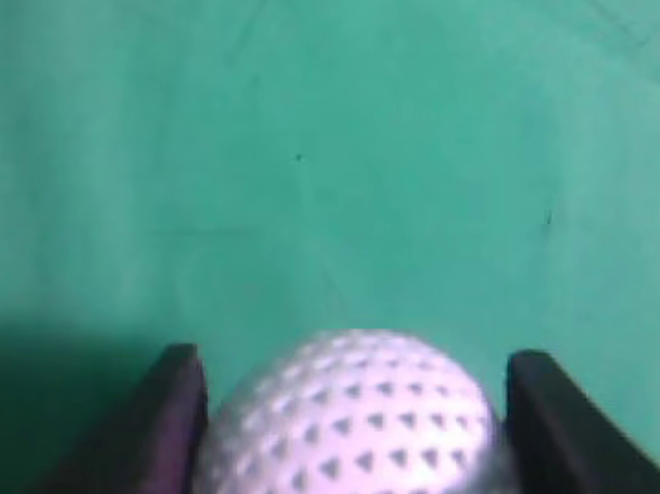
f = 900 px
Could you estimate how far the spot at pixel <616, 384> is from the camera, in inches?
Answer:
8.5 inches
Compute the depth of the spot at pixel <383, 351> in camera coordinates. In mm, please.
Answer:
105 millimeters
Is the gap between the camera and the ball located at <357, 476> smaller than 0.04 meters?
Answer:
No
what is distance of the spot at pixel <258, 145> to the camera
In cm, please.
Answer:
21.2 centimeters
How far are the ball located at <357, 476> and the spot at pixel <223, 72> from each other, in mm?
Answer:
135 millimeters
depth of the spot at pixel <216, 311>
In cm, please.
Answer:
21.8 centimeters
